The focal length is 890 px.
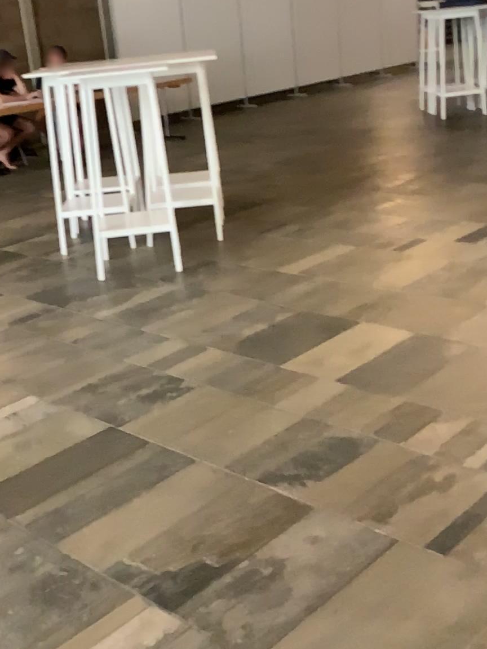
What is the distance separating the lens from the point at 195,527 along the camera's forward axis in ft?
8.66

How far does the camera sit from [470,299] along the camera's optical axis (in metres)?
4.22

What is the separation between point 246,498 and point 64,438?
83cm

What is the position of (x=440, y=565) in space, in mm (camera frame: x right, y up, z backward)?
(509, -623, -2373)

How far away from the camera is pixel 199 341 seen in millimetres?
4042

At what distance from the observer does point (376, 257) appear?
494 centimetres

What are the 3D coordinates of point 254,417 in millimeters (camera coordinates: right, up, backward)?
(39, -340, -3288)

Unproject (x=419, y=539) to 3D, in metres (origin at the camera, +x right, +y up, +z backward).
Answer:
(0.48, -0.59, -2.49)

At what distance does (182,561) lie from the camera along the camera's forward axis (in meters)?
2.49

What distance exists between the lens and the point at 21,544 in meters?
2.63

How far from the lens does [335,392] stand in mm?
3431

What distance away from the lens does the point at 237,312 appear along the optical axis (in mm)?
4356

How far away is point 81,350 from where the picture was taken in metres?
4.06
